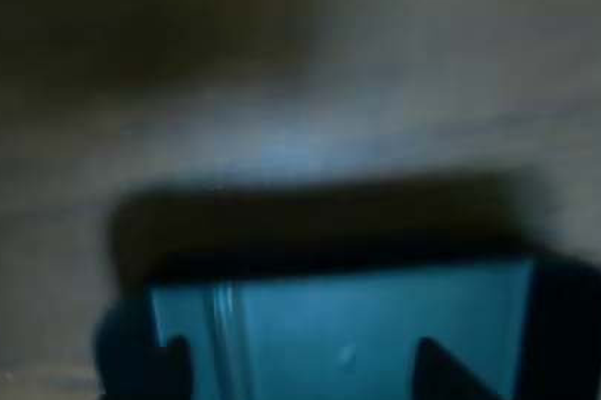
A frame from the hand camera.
For alignment with the tray at x=397, y=321, would you move the gripper left or right?

right

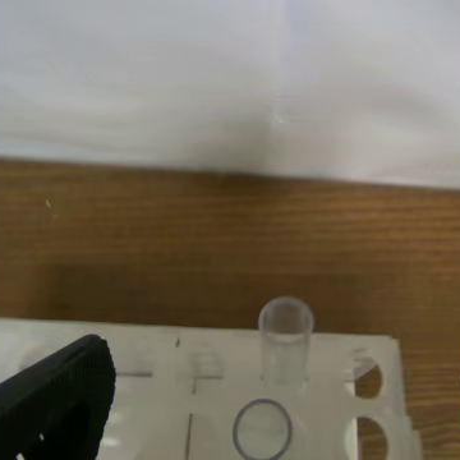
For alignment with the white rack at x=9, y=358, would you move the gripper left or right?

left

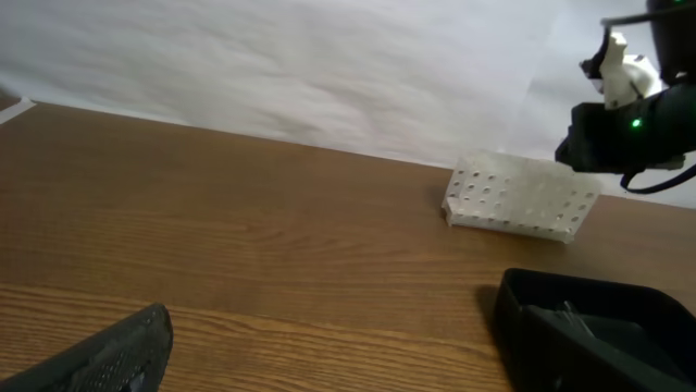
For alignment with the rack at x=521, y=196, would you move the gripper left or right?

right

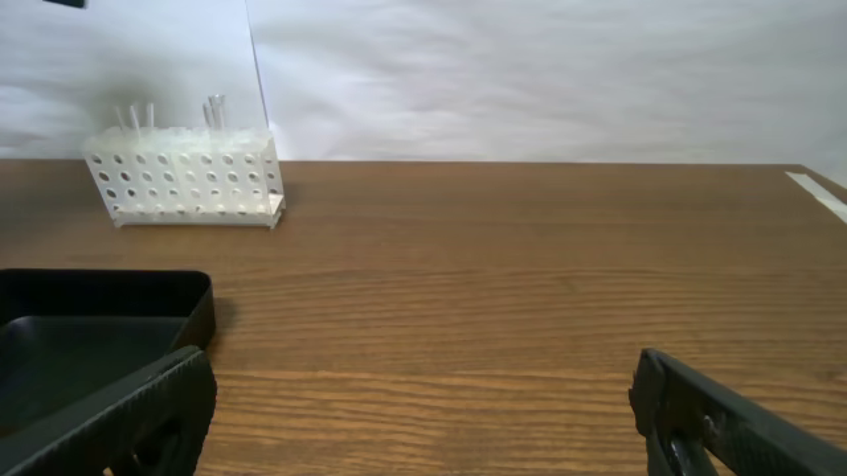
For alignment with the rack at x=185, y=179, would you move the gripper left or right?

left

